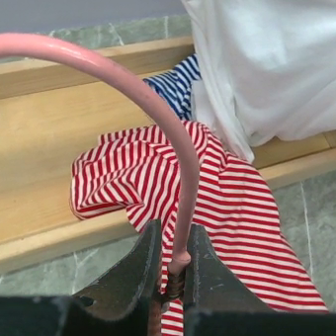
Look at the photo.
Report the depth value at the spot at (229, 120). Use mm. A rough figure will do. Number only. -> 419
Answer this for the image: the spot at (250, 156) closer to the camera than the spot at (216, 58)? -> No
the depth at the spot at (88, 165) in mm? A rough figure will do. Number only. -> 456
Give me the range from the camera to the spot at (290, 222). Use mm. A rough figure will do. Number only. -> 503
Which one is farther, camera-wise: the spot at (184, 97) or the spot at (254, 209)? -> spot at (184, 97)
